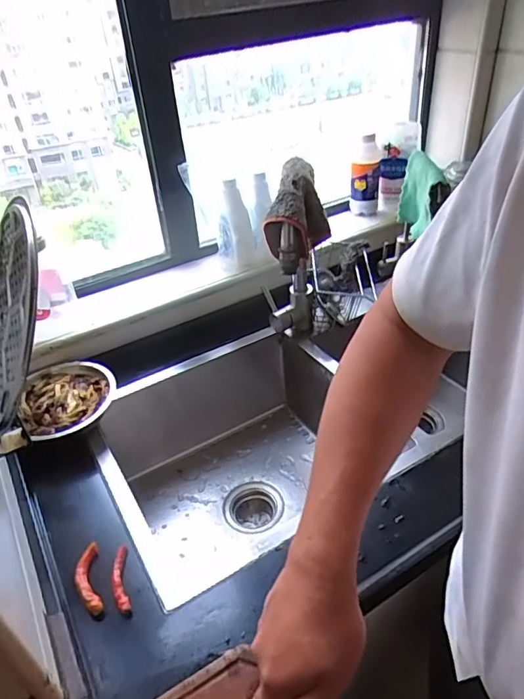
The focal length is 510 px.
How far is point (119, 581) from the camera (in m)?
0.603
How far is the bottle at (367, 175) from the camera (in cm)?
112.3
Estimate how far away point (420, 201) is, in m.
0.874
